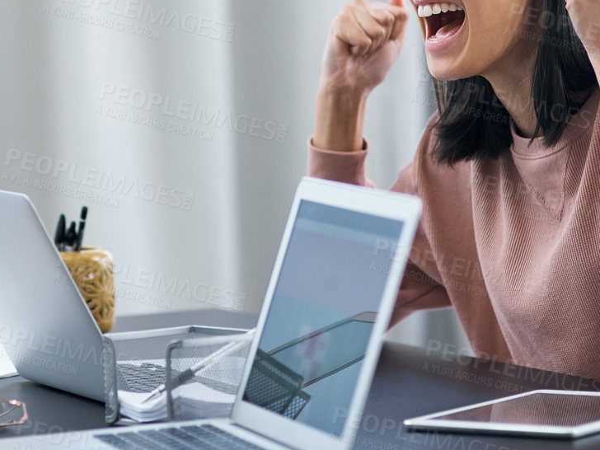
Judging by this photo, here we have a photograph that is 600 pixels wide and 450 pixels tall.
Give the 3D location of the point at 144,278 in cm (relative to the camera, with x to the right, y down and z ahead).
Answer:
(-31, 11, 259)

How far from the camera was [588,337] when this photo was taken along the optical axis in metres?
1.63

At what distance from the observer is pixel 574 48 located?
5.46 feet

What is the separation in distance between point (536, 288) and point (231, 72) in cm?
120

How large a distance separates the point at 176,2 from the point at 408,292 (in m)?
0.97

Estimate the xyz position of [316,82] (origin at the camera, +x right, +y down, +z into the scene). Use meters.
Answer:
(0.03, -0.30, 2.76)

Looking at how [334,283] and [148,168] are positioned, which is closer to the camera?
[334,283]

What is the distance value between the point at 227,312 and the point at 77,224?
0.39 meters

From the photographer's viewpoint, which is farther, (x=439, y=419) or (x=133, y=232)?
(x=133, y=232)

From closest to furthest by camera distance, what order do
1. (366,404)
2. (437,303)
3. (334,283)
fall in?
(334,283), (366,404), (437,303)

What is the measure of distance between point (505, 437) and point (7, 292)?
20.7 inches

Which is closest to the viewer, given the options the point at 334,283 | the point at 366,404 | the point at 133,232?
the point at 334,283

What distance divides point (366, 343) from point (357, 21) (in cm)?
93

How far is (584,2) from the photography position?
1.50 m

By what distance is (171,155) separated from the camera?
8.57 ft

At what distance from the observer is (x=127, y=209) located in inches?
100

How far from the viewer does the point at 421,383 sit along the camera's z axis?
4.47 ft

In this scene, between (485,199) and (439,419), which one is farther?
(485,199)

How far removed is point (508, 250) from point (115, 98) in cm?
107

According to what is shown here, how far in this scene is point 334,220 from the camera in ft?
3.56

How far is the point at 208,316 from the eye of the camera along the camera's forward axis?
1862mm

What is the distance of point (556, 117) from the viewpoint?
5.47 ft

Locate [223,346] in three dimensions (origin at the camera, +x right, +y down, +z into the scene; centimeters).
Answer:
(-7, 12, 126)
